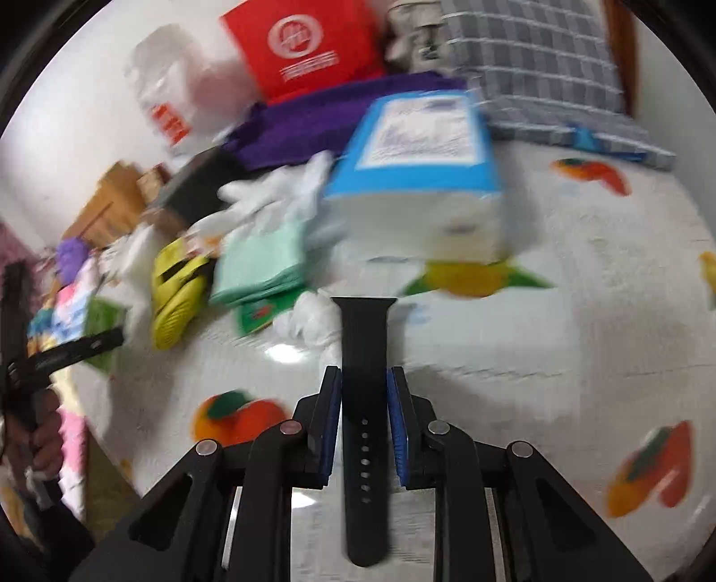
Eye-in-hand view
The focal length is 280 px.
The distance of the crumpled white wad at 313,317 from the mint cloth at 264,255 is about seven centimetres.
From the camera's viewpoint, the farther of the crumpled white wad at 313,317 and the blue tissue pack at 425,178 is the crumpled white wad.
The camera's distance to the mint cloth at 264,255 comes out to eighteen centimetres.
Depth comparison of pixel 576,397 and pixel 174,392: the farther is pixel 174,392.
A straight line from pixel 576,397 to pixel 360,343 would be eleven centimetres long.
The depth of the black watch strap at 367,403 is twelve centimetres.
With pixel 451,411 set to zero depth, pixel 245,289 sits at five centimetres.
